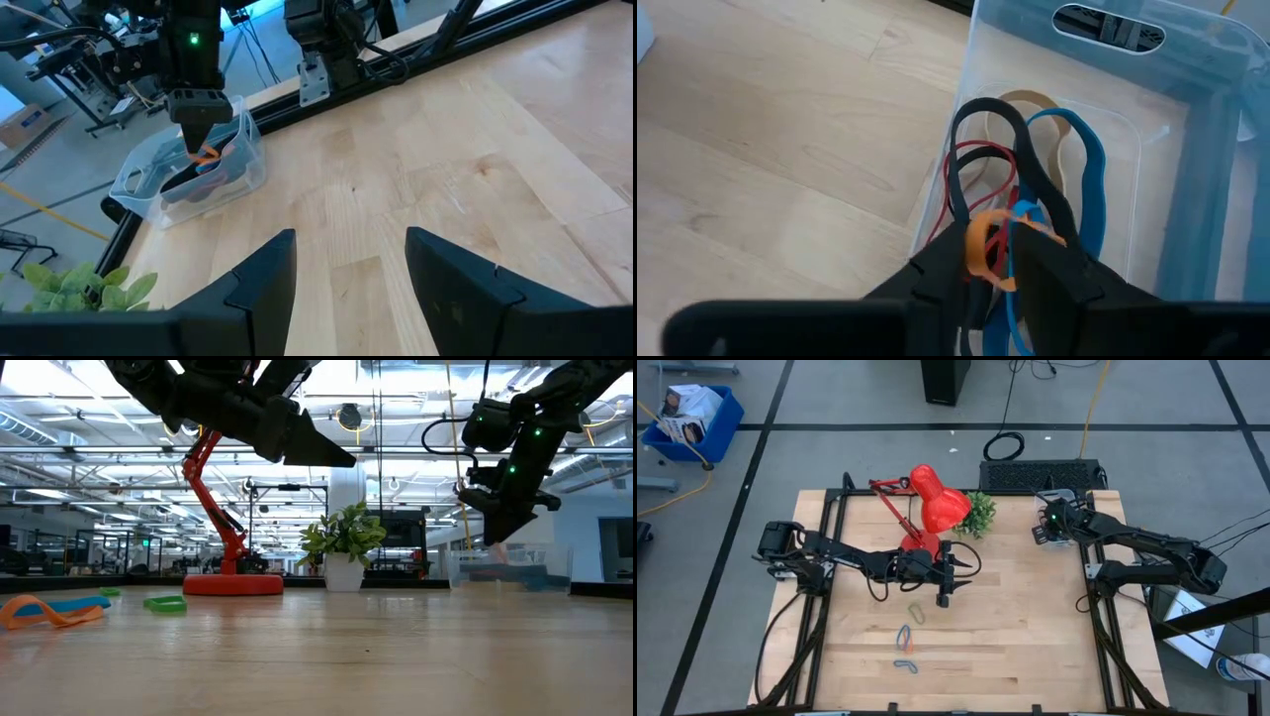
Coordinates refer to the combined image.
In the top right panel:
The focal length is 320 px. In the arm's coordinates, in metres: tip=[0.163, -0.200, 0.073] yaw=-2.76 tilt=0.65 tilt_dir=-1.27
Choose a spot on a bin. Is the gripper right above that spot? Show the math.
Bin: at (1191, 197)
Spot straight below the gripper: (964, 251)
Error right in the image: about 0.141 m
Error up in the image: about 0.032 m
Image right, in the arm's axes = (cos(yaw), sin(yaw)) = (cos(-2.76), sin(-2.76)) = (-0.928, -0.372)
Image up, in the arm's axes = (-sin(yaw), cos(yaw)) = (0.372, -0.928)
Move = error right * image right + error up * image up = 0.141 * (-0.928, -0.372) + 0.032 * (0.372, -0.928) = (-0.119, -0.082) m
New position = tip + move = (0.163, -0.200) + (-0.119, -0.082) = (0.044, -0.282) m
Length of the move = sqrt((-0.119)^2 + (-0.082)^2) = 0.145 m
Lined up (within 0.02 m)? 0.145 >= 0.02, so no
